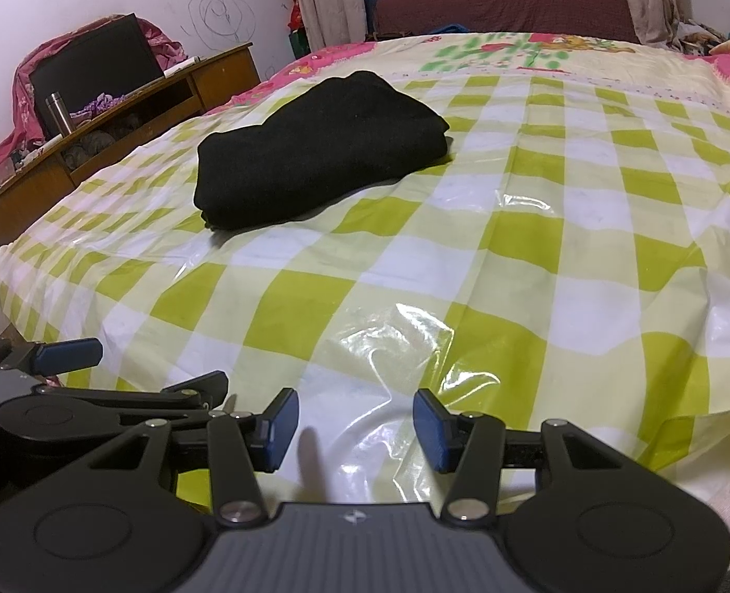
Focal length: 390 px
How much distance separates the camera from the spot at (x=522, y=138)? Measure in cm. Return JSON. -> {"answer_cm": 35.8}
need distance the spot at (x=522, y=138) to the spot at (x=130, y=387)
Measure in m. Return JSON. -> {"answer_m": 0.426}
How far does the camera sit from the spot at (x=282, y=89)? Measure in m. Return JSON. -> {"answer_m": 0.695}
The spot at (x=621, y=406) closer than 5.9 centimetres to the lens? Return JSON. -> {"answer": false}
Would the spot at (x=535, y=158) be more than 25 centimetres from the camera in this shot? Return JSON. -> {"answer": true}
